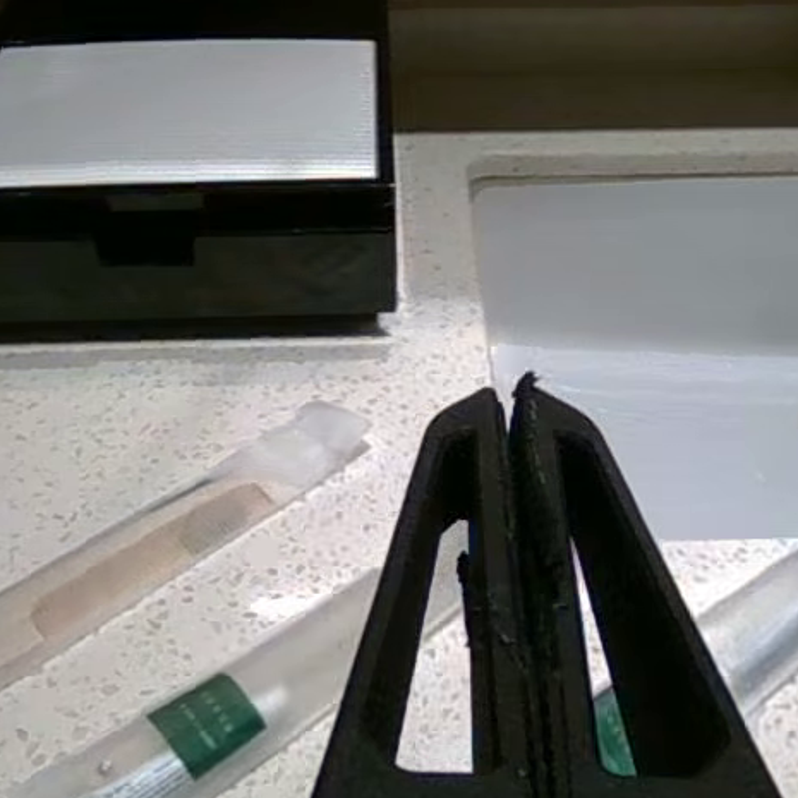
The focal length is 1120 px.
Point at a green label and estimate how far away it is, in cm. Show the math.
Pixel: (205, 721)
Endpoints: (172, 747), (245, 694)
Span in pixels = sqrt((245 - 172)**2 + (747 - 694)**2) = 90 px
Actual span ~ 2.7 cm
Depth = focal length * actual span / span in pixels = 1120 * 2.7 / 90 = 33.6 cm
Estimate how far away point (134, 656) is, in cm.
38.8
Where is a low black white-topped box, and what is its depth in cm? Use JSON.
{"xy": [151, 181], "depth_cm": 48.3}
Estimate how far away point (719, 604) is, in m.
0.391
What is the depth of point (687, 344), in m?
0.710
